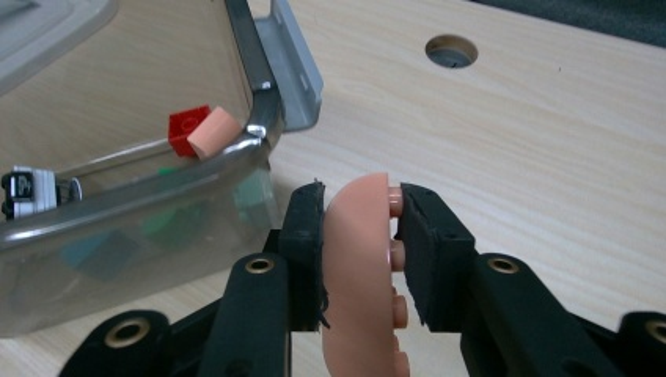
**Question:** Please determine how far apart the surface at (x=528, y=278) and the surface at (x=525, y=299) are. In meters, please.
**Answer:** about 0.007m

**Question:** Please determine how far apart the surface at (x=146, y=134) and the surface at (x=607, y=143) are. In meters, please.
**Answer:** about 0.378m

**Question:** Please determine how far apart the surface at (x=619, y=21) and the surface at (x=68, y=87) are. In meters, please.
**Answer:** about 1.752m

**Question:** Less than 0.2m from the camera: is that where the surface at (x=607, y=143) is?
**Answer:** no

